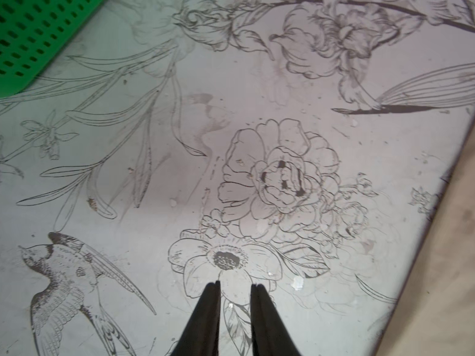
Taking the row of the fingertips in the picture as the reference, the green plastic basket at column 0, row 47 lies above it.
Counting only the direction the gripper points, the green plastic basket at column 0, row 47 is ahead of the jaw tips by 88 millimetres.
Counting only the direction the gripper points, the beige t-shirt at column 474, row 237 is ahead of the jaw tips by 79 millimetres.
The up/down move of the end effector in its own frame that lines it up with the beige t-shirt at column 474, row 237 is 39 millimetres down.
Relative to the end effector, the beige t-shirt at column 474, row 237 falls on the right.
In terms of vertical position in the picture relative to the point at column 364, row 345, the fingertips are further up.
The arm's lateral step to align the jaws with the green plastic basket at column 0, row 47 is 149 millimetres to the left.
